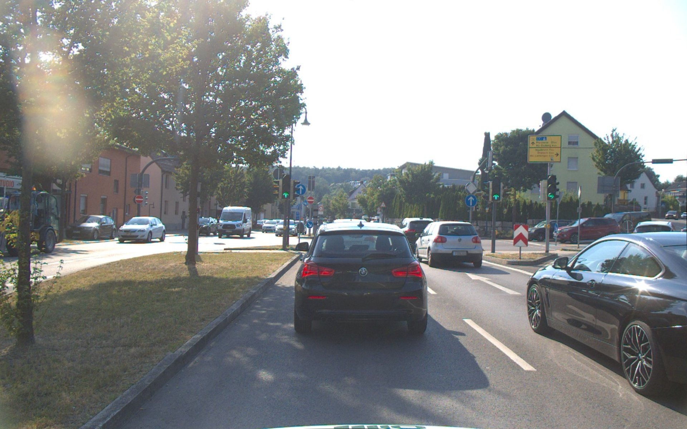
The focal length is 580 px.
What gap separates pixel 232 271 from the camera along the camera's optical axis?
14.9 m

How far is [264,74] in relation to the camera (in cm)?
1441

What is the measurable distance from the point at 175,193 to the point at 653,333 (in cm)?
6296

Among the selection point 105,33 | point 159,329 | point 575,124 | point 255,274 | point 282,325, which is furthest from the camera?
point 575,124

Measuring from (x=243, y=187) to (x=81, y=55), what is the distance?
7130 centimetres

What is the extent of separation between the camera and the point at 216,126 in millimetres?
15234

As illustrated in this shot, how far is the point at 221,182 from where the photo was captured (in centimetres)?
6292

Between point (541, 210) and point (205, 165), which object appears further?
point (541, 210)

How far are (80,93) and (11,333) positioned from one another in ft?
9.93

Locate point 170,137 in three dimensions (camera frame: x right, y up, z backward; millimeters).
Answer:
(-4450, 1757, -14366)

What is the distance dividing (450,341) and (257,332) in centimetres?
254

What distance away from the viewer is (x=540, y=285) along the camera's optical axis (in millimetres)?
8003

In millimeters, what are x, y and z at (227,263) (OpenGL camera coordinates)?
(-3778, -1560, -17925)

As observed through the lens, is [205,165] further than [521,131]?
No

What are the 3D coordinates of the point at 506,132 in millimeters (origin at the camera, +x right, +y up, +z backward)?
(14643, 7002, -53824)

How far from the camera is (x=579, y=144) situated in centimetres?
6794

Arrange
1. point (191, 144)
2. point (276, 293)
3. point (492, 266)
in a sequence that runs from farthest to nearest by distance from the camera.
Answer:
point (492, 266) > point (191, 144) > point (276, 293)

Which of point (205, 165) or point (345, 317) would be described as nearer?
point (345, 317)

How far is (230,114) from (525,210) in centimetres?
4664

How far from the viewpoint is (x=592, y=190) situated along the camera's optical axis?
67.3 m

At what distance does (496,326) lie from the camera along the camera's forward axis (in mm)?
8293

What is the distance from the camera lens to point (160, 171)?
196 ft

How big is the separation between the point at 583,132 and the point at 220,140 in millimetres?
61989
